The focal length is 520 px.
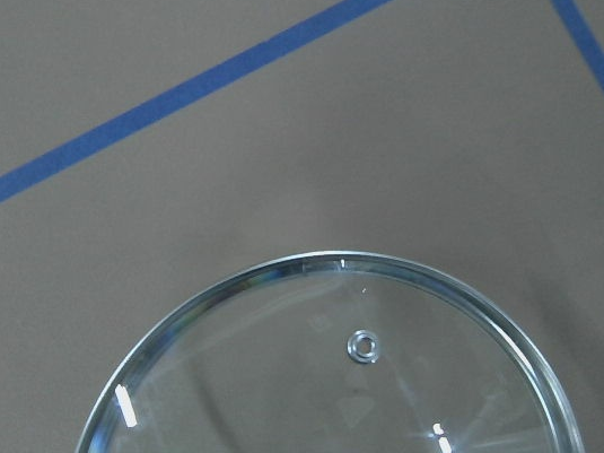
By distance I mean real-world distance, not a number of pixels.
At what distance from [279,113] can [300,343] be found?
103 mm

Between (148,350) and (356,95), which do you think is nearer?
(148,350)

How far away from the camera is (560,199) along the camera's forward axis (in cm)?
23.9

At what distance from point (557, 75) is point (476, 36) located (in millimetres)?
42

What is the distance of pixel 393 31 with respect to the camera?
23.9cm

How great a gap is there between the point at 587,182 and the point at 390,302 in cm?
11.0

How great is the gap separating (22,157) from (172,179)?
6.5 cm

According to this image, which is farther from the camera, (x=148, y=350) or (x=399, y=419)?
(x=399, y=419)

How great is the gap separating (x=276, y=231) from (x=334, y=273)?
0.111ft

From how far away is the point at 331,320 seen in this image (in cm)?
22.8

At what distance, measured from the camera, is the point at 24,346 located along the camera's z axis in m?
0.232

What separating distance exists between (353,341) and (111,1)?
184 mm

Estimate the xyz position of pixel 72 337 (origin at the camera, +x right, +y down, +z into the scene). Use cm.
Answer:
(-10.0, 4.8, 23.3)

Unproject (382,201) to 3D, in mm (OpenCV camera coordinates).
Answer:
(37, -11, 237)

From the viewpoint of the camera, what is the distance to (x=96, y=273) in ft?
0.765

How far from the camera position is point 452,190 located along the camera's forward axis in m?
0.238

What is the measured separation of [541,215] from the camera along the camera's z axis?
239 mm

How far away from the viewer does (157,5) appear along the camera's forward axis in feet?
0.772

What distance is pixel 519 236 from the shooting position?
238 mm

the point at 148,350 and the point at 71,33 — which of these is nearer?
the point at 148,350

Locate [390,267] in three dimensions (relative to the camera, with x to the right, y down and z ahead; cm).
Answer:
(3.6, 1.7, 21.2)
